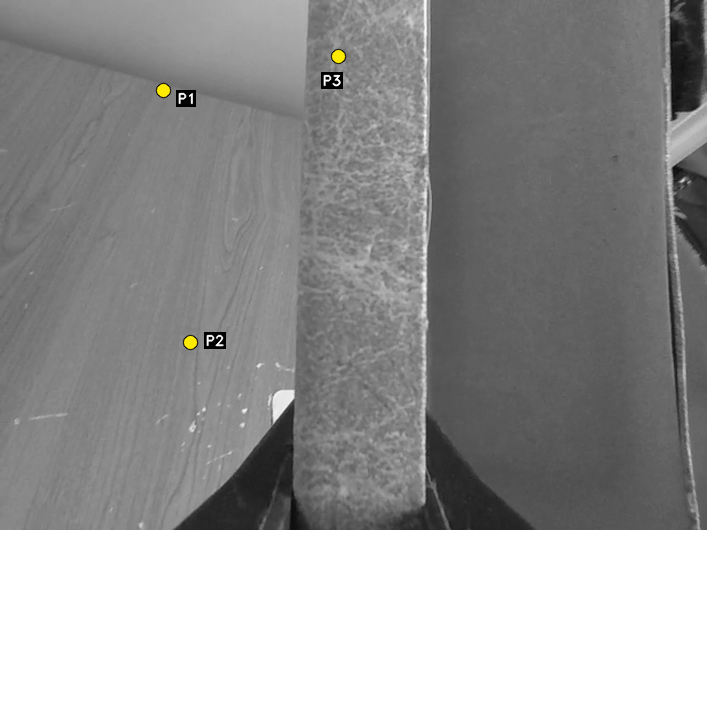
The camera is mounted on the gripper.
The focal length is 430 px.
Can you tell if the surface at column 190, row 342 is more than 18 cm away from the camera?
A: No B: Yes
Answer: B
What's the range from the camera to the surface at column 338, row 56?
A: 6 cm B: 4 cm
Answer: A
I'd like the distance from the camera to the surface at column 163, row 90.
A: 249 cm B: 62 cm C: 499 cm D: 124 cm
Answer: B
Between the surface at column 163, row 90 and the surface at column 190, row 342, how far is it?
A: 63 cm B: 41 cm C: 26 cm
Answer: B
